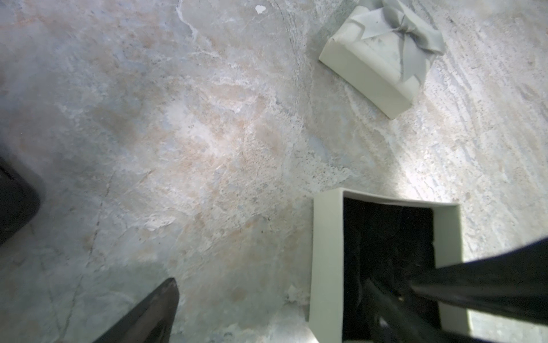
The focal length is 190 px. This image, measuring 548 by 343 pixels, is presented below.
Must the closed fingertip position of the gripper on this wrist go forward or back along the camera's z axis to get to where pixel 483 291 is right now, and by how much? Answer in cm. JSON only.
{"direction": "back", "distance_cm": 3.1}

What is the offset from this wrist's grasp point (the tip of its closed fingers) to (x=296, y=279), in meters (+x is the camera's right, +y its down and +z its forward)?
(0.015, 0.008, 0.020)

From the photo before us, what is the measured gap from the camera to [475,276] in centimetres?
6.6

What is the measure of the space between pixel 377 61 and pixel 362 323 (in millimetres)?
153

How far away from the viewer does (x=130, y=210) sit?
10.8 cm

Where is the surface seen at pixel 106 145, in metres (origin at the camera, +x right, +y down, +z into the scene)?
(-0.096, -0.016, 0.112)

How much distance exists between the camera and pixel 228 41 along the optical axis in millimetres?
140

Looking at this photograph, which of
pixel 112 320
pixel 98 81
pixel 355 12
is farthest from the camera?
pixel 355 12

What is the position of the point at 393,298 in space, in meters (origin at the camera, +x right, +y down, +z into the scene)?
(0.050, 0.047, 0.078)

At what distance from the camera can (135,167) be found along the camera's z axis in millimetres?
113

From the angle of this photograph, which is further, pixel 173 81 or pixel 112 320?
pixel 173 81

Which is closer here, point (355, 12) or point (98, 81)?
point (98, 81)

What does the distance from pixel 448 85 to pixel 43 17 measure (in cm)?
30.5

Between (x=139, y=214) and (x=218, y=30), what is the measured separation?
12.9 centimetres

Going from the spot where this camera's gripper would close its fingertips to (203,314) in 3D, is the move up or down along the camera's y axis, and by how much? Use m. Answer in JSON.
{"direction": "down", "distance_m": 0.020}

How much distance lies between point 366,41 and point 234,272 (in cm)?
16.6

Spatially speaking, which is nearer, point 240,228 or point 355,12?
point 240,228

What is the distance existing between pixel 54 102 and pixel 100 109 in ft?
0.079

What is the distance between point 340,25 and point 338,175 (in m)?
0.123

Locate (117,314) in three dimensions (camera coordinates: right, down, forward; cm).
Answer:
(-7.8, 6.6, 9.7)

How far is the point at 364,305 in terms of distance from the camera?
9.5 cm

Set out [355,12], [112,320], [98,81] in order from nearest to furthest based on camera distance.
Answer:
1. [112,320]
2. [98,81]
3. [355,12]

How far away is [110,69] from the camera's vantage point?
0.398ft

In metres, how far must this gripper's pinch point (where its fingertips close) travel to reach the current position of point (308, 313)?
0.038

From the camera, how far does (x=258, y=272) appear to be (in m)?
0.113

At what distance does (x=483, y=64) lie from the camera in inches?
7.23

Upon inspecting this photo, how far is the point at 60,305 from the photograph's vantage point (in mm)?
94
